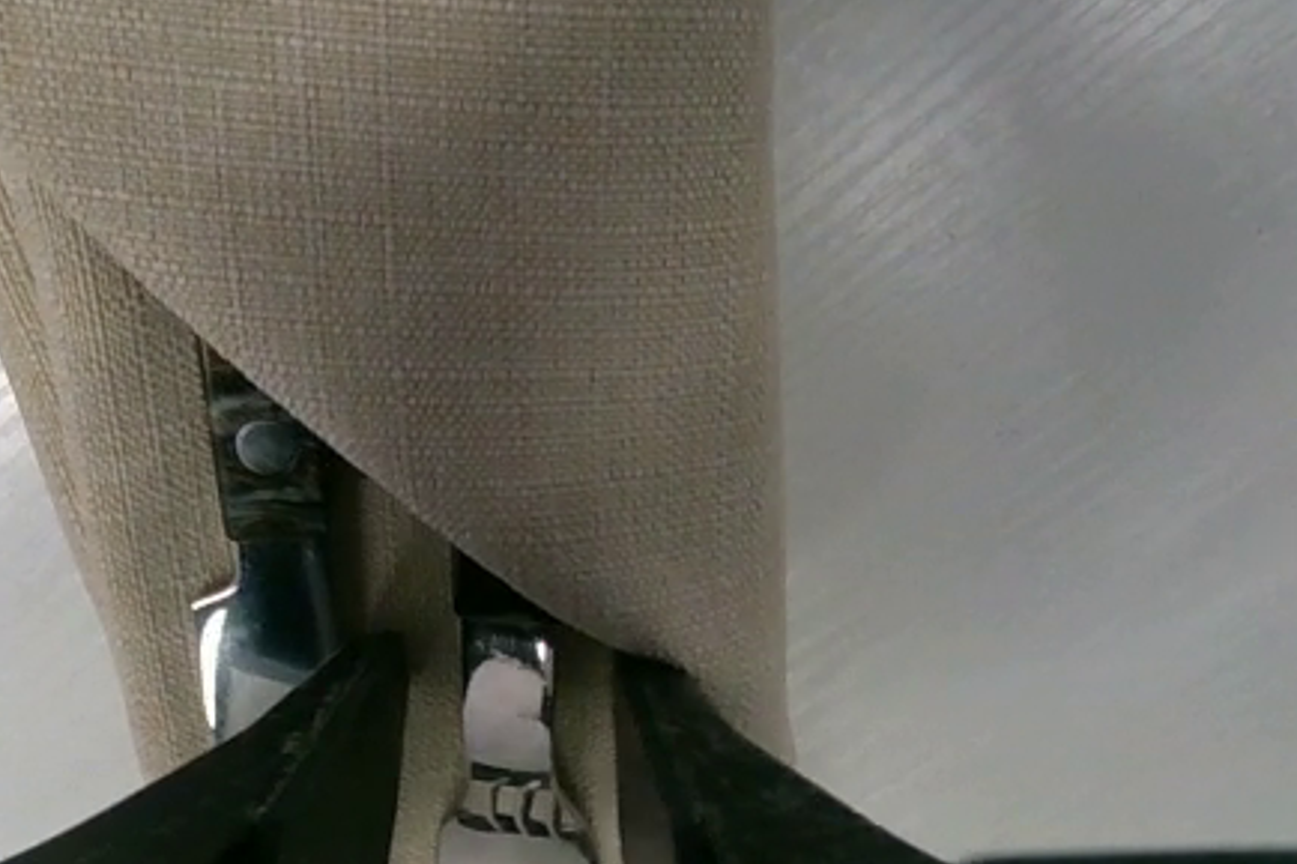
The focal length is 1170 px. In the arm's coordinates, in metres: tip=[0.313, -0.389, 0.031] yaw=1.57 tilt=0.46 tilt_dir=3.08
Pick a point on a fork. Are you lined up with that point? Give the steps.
Fork: at (512, 856)
Going straight down, the gripper lands at: (503, 658)
Error right in the image ~ 0.000 m
Error up in the image ~ -0.026 m
Image right, in the arm's axes = (cos(yaw), sin(yaw)) = (cos(1.57), sin(1.57)) = (0.001, 1.000)
Image up, in the arm's axes = (-sin(yaw), cos(yaw)) = (-1.000, 0.001)
Move = error right * image right + error up * image up = 0.000 * (0.001, 1.000) + (-0.026) * (-1.000, 0.001) = (0.026, 0.000) m
Target = tip + move = (0.313, -0.389) + (0.026, 0.000) = (0.339, -0.389) m
Distance to move = sqrt(0.026**2 + 0.000**2) = 0.026 m
Lined up (within 0.02 m)? 0.026 >= 0.02, so no
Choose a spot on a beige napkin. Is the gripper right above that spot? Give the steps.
Beige napkin: at (372, 94)
Going straight down, the gripper lands at: (503, 658)
Error right in the image ~ -0.011 m
Error up in the image ~ 0.069 m
Image right, in the arm's axes = (cos(yaw), sin(yaw)) = (cos(1.57), sin(1.57)) = (0.001, 1.000)
Image up, in the arm's axes = (-sin(yaw), cos(yaw)) = (-1.000, 0.001)
Move = error right * image right + error up * image up = -0.011 * (0.001, 1.000) + 0.069 * (-1.000, 0.001) = (-0.069, -0.011) m
Target = tip + move = (0.313, -0.389) + (-0.069, -0.011) = (0.244, -0.400) m
Distance to move = sqrt((-0.069)**2 + (-0.011)**2) = 0.070 m
Lined up (within 0.02 m)? 0.070 >= 0.02, so no
